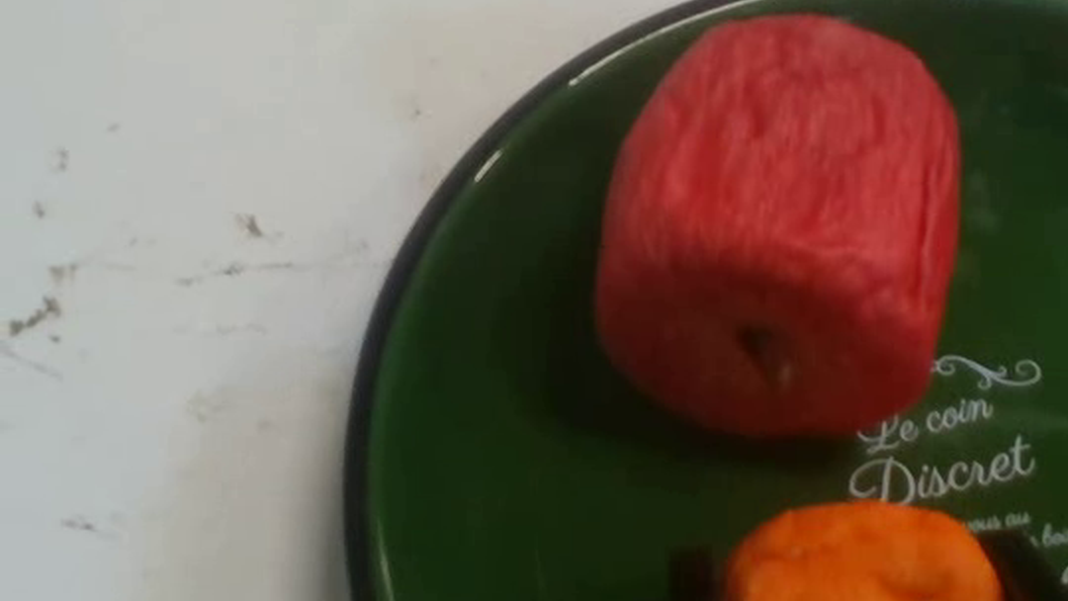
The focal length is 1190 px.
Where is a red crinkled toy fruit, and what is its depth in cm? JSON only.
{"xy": [780, 224], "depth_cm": 19.8}
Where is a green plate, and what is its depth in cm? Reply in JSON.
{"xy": [525, 497], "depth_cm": 23.9}
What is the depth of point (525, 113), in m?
0.247
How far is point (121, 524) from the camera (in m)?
0.240
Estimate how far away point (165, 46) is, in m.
0.289
